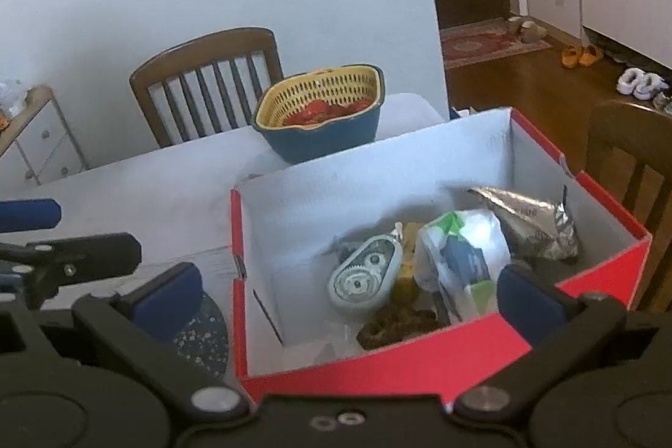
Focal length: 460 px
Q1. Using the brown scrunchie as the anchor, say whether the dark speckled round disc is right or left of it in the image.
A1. Left.

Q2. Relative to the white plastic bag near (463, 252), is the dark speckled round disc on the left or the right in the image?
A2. Left.

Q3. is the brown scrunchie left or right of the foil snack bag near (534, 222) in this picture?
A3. Left.

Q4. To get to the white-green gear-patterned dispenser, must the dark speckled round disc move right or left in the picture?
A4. Right.

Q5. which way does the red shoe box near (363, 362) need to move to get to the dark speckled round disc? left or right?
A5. Left.

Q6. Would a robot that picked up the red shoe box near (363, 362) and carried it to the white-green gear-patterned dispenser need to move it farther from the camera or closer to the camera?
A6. Farther.

